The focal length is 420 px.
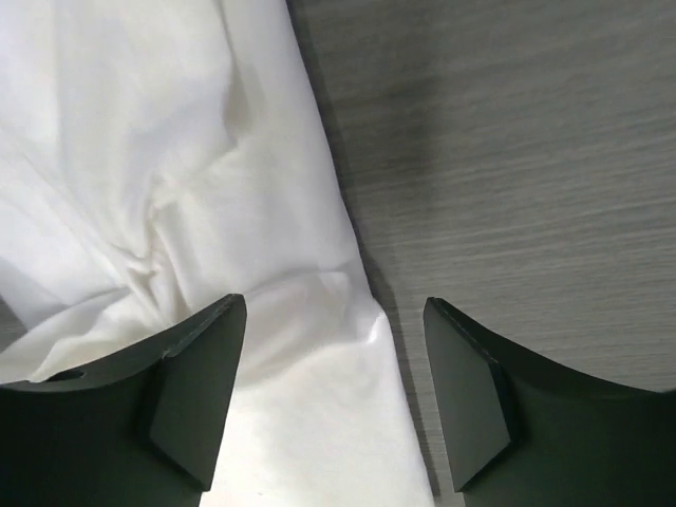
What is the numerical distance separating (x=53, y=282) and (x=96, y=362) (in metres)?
0.184

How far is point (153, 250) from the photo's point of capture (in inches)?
8.13

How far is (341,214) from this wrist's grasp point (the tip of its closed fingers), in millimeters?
49

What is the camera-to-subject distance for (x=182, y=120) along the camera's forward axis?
0.552 feet

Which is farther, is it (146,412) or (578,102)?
(578,102)

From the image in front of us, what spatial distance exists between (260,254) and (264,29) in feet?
0.309

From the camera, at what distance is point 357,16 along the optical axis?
0.492 feet

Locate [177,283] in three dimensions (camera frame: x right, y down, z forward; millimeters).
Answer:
(-83, 16, 211)

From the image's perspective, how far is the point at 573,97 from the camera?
0.148m

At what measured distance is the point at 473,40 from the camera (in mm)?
146

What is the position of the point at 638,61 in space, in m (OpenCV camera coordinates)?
(0.102, -0.065, 0.140)

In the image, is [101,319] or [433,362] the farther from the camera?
[101,319]

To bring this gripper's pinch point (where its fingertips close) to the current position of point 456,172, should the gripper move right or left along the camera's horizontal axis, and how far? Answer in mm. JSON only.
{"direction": "right", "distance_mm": 51}

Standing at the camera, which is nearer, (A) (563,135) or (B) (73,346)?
(A) (563,135)

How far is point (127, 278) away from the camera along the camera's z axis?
0.208m

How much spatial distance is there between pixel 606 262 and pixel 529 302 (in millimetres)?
36

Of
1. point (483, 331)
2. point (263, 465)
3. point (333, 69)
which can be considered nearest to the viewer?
point (483, 331)

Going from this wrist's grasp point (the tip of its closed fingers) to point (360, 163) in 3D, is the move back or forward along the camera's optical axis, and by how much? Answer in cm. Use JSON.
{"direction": "forward", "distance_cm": 2.5}

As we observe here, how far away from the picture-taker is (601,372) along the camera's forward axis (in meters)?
0.199

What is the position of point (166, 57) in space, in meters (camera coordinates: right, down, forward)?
(-0.067, -0.075, 0.158)

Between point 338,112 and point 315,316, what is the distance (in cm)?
9.5

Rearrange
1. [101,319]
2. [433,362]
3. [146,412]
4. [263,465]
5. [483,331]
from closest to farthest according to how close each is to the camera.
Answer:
[146,412] → [483,331] → [433,362] → [101,319] → [263,465]

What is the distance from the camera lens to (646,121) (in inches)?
5.80

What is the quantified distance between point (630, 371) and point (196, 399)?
0.653 feet

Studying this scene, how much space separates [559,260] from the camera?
0.177 m

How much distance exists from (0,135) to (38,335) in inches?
4.04

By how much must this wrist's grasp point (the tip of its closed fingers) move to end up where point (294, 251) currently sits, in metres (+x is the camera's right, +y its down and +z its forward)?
(-0.018, -0.018, 0.044)
